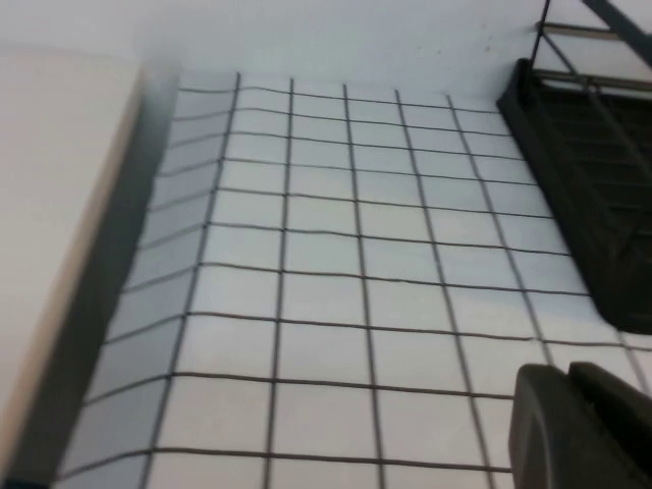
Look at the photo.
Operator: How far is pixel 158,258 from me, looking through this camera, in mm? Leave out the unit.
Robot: 397
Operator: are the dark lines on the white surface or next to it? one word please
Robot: on
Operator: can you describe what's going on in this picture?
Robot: a white surface with a grid of dark lines fills most of the view, seen at an angle. there's a black open-framed structure at the upper right and a pale slab with a dark side along the left. part of a dark gripper pokes in at the bottom right, and it isn't holding anything that can be seen.
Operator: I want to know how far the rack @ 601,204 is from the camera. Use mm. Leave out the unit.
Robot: 441
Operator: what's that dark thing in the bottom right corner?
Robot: it looks like part of the robot's own gripper.
